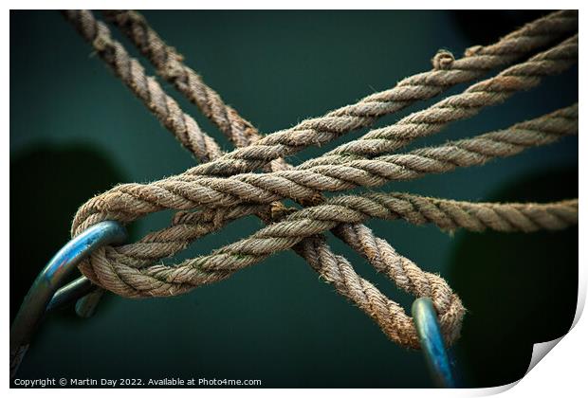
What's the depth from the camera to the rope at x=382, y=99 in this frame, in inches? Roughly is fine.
17 in
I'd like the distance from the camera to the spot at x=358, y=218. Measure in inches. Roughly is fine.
18 in
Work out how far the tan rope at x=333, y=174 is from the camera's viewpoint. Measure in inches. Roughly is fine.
17 in
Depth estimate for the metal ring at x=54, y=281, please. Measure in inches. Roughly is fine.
16 in
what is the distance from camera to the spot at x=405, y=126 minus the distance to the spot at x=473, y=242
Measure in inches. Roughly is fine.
-4 in
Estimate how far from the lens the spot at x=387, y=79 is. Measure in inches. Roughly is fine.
22 in
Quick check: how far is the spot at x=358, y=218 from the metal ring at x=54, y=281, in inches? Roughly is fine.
7 in
